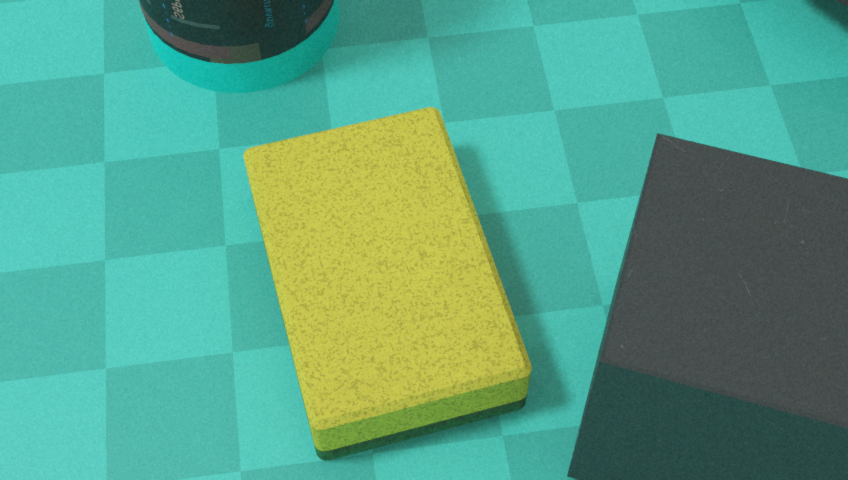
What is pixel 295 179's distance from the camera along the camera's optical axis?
0.35 m

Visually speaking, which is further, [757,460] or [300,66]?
[300,66]

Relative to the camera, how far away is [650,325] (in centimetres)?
26.9

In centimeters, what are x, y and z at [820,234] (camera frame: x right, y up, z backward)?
(9.2, 0.1, -28.2)

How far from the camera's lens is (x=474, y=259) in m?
0.34

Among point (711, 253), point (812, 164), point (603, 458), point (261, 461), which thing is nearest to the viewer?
point (711, 253)

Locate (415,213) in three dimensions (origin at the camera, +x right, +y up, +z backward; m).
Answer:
(-0.002, 0.008, -0.343)

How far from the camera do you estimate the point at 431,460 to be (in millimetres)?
331

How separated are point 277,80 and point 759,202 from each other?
0.17 m

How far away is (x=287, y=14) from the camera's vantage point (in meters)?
0.37

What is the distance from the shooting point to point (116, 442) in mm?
333

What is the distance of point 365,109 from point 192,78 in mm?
58

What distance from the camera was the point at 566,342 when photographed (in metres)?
0.35

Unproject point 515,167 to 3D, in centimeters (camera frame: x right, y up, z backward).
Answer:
(2.9, 2.3, -38.1)

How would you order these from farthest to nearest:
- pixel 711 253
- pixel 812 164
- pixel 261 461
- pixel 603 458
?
pixel 812 164, pixel 261 461, pixel 603 458, pixel 711 253

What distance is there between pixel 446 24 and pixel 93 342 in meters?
0.16

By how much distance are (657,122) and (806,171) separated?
0.337ft

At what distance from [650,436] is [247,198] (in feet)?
0.49

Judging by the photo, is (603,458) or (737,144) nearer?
(603,458)

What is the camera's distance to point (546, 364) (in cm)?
34.6

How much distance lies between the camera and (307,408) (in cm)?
31.4

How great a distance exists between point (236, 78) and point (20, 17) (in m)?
0.09

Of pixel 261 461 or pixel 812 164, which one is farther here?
pixel 812 164
